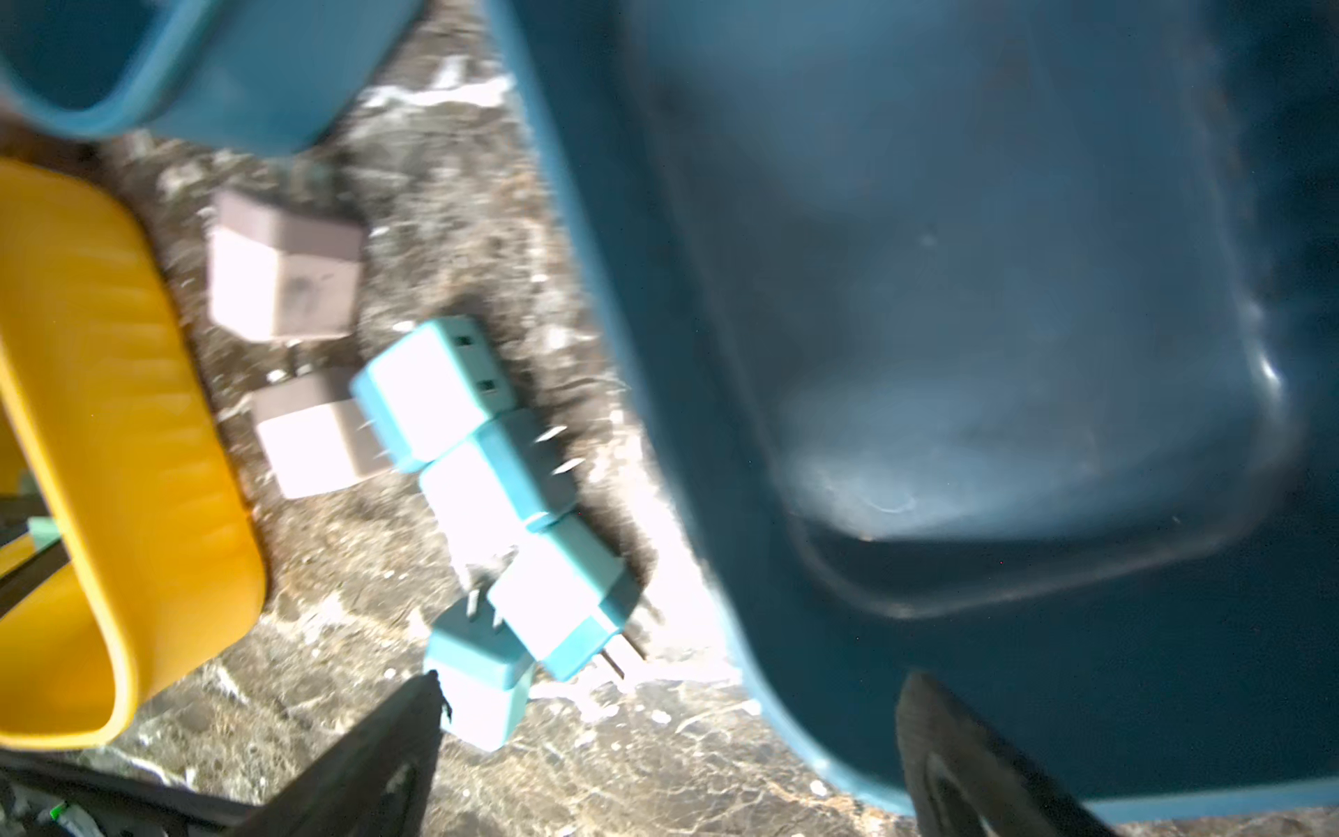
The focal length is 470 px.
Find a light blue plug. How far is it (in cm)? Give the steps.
Pixel: (429, 388)
Opposite edges: (373, 428), (491, 350)
Size in the image = √((491 − 373)² + (428 − 350)²) = 141 px
Physical size ≈ 5.2 cm
Depth = focal length × physical size ÷ size in the image = 470 × 5.2 ÷ 141 = 17.3 cm
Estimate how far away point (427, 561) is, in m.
0.221
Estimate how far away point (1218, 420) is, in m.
0.132
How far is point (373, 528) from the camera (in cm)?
22.5
